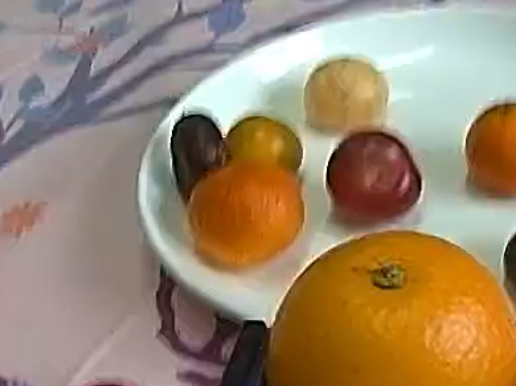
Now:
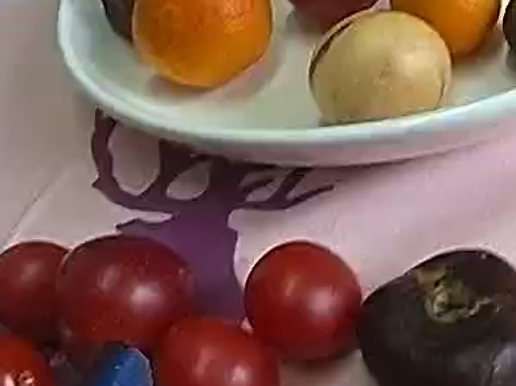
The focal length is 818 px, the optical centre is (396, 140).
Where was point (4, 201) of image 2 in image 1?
[76, 332]
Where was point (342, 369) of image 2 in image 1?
out of view
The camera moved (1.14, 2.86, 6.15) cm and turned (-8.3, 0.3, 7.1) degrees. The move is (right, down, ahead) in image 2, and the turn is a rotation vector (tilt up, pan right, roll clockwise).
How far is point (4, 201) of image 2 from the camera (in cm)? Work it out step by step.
In image 1: (76, 332)
Lens distortion: too large to triangulate
Depth by eye ≈ 26.8 cm
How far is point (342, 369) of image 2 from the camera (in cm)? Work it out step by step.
In image 1: out of view, so can't triangulate
Depth by eye ≈ 19.6 cm
